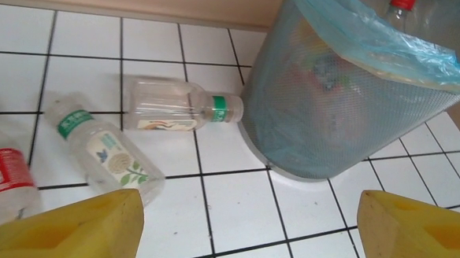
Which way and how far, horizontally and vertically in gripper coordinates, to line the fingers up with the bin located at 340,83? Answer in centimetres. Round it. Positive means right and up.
(9, -5)

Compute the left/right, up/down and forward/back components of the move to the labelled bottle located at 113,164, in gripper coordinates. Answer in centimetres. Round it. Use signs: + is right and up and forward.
(-14, -14, 19)

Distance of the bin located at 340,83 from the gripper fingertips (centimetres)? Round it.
23

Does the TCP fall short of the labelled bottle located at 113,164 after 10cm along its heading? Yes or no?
Yes

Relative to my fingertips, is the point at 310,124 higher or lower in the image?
Higher

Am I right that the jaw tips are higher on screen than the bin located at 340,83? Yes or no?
No

